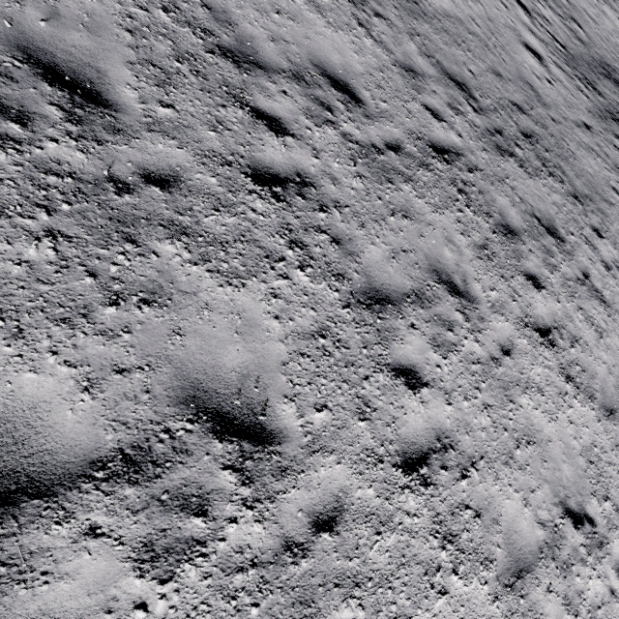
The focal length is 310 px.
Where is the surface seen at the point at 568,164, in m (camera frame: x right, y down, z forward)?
(7.51, -4.20, 8.98)

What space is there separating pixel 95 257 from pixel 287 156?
2.86 meters

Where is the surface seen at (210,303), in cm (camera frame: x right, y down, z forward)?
(-106, -7, 331)

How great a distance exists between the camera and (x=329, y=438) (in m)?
3.47

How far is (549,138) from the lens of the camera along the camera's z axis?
29.6ft

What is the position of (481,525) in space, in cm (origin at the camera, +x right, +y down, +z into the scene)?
(226, 285, 408)

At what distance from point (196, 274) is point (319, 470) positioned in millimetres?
2496

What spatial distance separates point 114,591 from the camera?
93.6 inches

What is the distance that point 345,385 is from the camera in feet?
12.3

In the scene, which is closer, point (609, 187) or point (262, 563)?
point (262, 563)

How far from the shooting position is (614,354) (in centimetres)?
689

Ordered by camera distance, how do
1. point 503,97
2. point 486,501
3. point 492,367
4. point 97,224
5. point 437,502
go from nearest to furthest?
point 97,224 < point 437,502 < point 486,501 < point 492,367 < point 503,97

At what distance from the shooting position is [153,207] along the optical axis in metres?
3.36

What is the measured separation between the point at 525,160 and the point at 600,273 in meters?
3.40

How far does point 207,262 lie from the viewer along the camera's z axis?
344 centimetres

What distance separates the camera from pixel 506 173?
23.6 ft

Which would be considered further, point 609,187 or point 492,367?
point 609,187

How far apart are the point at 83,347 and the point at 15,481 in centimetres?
104

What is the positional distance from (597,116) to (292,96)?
13.6 m

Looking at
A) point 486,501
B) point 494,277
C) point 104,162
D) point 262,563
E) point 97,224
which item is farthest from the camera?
point 494,277

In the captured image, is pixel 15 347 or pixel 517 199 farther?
pixel 517 199

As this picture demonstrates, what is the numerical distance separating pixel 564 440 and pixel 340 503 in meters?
4.50

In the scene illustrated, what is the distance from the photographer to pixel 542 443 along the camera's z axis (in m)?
5.05
